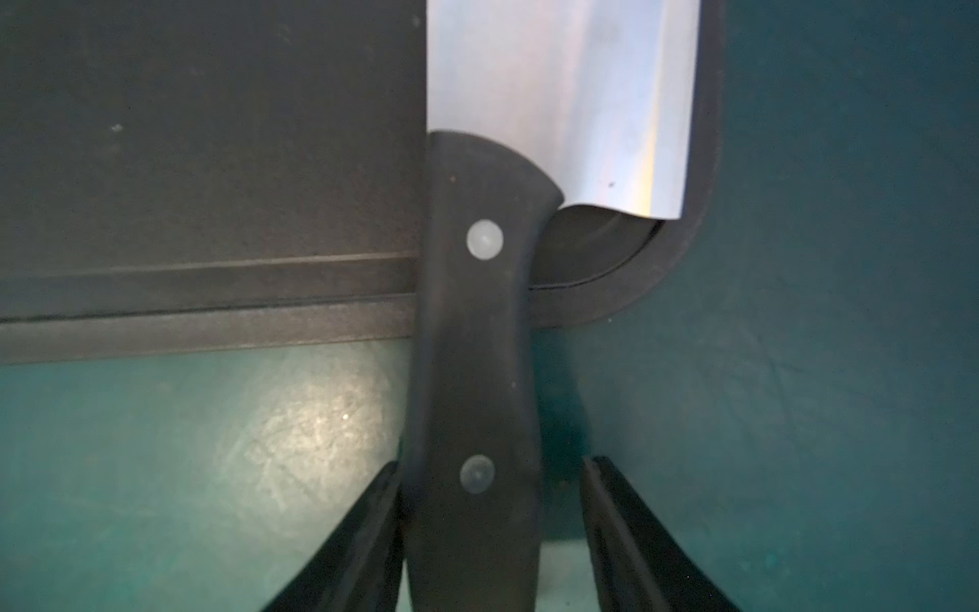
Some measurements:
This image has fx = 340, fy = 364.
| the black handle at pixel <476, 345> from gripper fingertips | 0.047 m |
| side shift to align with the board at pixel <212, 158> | 0.072 m left |
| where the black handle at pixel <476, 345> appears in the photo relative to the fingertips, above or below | Above |
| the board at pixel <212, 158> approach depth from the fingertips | 0.027 m |
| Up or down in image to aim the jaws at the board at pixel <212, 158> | Up |
